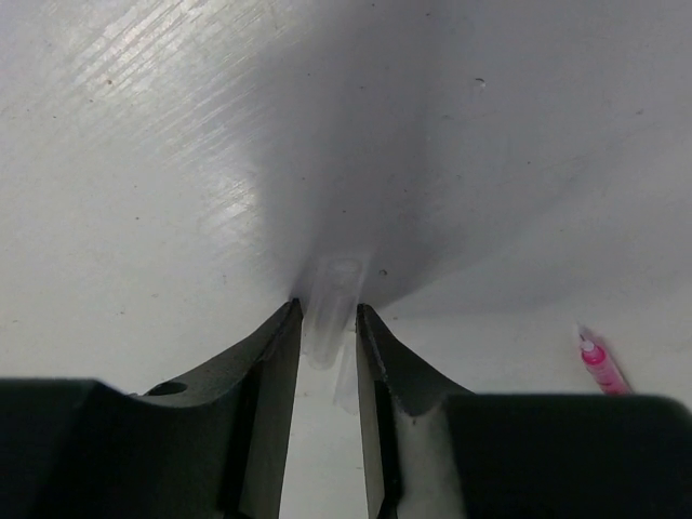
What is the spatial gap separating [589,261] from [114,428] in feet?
0.469

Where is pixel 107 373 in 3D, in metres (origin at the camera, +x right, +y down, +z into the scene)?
(-0.096, 0.045, 0.171)

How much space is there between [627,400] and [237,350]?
0.080 m

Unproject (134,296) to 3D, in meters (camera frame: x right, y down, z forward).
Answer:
(-0.071, 0.012, 0.143)

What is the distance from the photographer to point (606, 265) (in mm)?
139

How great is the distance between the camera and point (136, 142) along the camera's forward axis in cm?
10.8

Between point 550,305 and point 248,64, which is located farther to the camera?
point 550,305

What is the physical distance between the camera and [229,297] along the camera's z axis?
0.475ft

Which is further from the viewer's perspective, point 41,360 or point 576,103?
point 41,360

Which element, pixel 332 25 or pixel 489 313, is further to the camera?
pixel 489 313

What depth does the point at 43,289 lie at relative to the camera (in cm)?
14.0

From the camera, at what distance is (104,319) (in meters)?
0.150

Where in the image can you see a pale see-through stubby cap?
[340,277]

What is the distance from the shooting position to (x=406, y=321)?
0.507 ft

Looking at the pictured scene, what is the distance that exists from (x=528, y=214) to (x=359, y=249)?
5.1 centimetres

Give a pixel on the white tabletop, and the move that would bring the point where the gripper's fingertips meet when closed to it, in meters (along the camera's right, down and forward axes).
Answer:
(162, 161), offset (-0.042, -0.044, -0.037)

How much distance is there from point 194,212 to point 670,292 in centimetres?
16.3

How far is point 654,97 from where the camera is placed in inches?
4.08

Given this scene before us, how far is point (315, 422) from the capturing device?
19.8 centimetres
